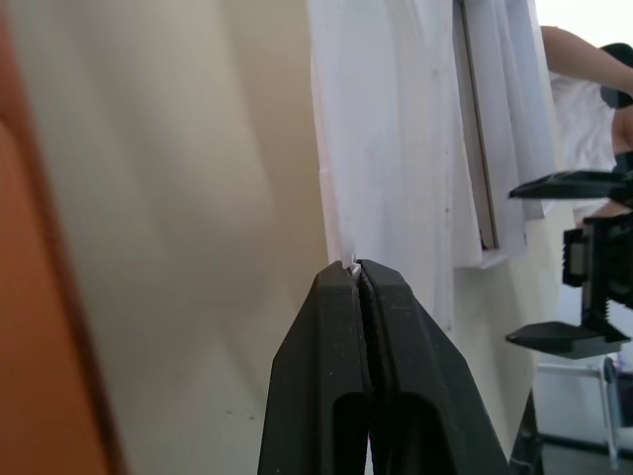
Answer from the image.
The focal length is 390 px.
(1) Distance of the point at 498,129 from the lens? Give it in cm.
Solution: About 26.4 centimeters
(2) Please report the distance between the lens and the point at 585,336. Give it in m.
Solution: About 0.214 meters
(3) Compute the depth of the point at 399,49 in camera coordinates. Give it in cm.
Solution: About 16.0 centimeters
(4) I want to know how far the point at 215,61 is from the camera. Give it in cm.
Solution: About 10.1 centimeters
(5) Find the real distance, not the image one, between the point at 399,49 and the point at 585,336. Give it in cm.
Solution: About 18.3 centimeters
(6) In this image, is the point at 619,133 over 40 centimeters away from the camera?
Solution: Yes
